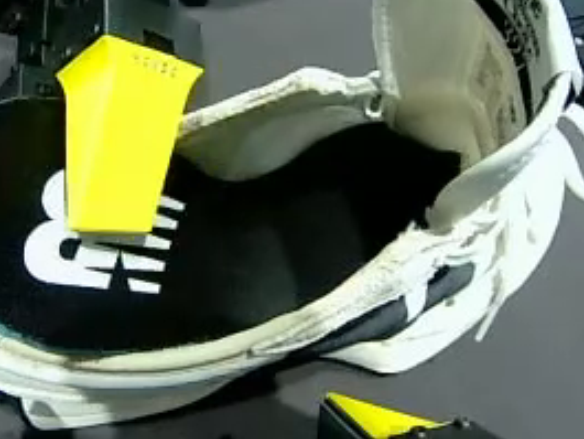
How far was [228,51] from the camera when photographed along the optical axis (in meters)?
0.27

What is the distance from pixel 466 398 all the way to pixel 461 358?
0.067 ft

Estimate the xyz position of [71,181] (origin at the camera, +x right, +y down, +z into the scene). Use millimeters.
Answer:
(-45, -8, 89)

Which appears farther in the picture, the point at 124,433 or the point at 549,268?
the point at 549,268

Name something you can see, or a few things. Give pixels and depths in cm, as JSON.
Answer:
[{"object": "insole", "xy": [7, 276], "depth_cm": 7.8}]

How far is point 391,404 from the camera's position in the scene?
8.00 inches

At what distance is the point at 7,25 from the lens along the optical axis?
144 millimetres

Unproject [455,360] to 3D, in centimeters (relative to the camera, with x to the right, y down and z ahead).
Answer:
(8.7, 6.9, 22.2)

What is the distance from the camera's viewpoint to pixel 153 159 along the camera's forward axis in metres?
0.10

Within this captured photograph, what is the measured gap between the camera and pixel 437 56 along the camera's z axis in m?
0.12

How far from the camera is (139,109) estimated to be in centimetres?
9.1

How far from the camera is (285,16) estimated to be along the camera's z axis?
296 mm

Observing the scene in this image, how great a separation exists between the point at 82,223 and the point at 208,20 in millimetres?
227

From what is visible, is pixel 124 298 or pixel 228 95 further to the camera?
pixel 228 95

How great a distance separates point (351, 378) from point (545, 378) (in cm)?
13.0

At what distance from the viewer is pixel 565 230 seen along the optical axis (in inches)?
11.32

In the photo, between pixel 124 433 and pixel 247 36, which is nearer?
pixel 124 433

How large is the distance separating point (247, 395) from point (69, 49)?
0.15 metres
